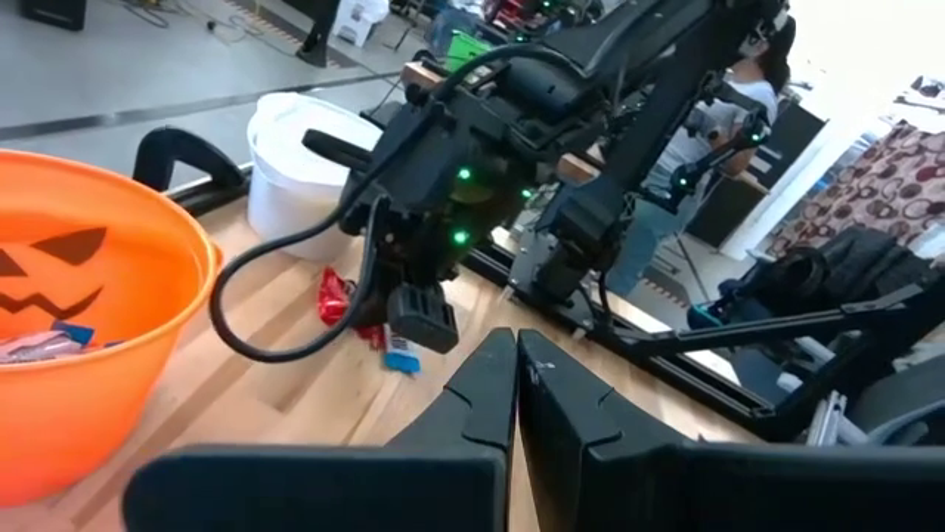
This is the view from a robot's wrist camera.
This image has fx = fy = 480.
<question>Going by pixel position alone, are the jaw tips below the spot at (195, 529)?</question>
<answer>No.</answer>
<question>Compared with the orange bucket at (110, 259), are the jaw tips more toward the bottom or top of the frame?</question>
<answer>The jaw tips are closer to the bottom edge than the orange bucket at (110, 259).</answer>
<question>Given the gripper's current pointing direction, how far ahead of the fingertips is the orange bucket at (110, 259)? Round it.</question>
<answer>To be level with the orange bucket at (110, 259), the gripper must still advance 17 cm.</answer>
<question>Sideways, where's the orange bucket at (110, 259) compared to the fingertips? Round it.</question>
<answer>Laterally, the orange bucket at (110, 259) lies away from the gripper tips by 23 cm left.</answer>
